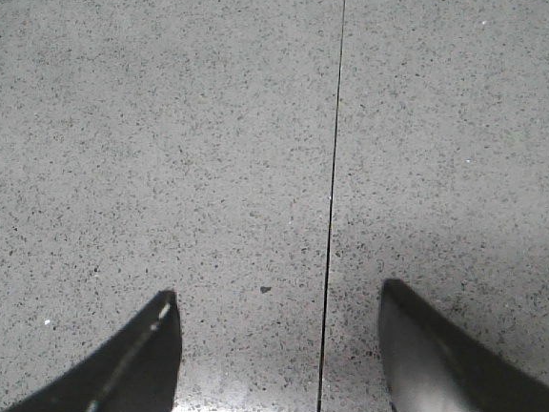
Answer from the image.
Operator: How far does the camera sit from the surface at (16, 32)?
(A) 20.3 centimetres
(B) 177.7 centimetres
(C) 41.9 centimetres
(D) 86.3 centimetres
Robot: (C) 41.9 centimetres
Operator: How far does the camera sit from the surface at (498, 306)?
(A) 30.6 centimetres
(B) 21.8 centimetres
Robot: (A) 30.6 centimetres
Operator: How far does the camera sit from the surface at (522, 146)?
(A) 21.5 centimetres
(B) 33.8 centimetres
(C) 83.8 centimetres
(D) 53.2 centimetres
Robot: (B) 33.8 centimetres
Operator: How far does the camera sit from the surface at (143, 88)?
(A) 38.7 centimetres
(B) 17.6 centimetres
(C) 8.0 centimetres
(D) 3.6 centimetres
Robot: (A) 38.7 centimetres
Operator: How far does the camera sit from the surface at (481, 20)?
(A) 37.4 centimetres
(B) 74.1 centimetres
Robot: (A) 37.4 centimetres
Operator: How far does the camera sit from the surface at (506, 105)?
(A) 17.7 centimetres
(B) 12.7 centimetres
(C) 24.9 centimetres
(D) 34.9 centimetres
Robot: (D) 34.9 centimetres
